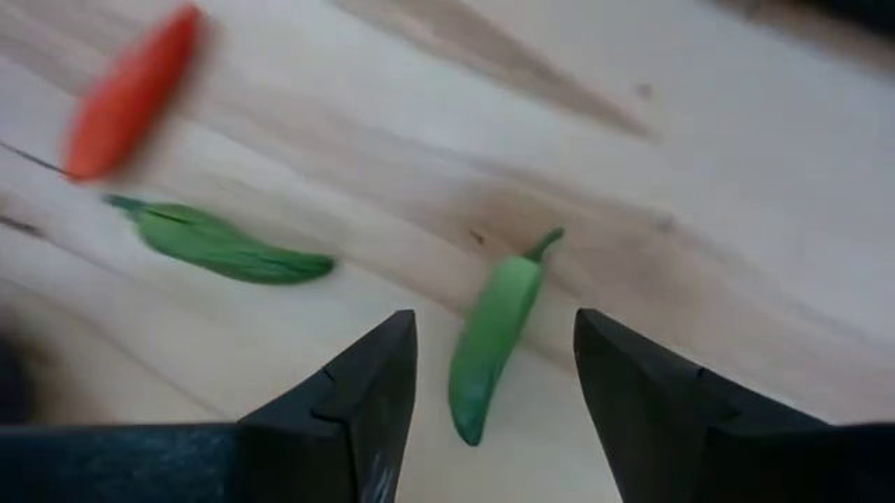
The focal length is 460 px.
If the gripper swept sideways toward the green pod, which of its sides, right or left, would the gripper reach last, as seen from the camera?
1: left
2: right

1

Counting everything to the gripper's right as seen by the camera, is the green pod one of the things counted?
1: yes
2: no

2

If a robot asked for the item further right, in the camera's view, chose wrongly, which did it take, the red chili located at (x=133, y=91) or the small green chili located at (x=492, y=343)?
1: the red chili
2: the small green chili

1

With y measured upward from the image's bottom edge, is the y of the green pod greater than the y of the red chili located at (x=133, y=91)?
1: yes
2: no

2

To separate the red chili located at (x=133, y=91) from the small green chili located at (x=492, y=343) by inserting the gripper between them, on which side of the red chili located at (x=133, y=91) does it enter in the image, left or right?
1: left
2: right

2

